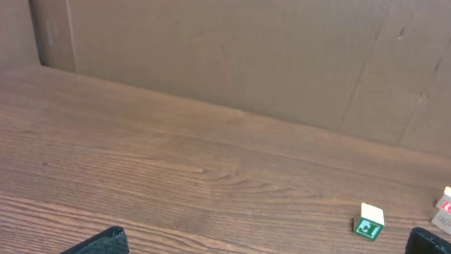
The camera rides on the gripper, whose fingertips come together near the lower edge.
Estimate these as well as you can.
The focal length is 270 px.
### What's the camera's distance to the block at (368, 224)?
Its depth is about 33.5 centimeters.

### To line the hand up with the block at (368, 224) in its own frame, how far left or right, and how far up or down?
You'd move 13.5 centimeters to the right and 16.2 centimeters down.

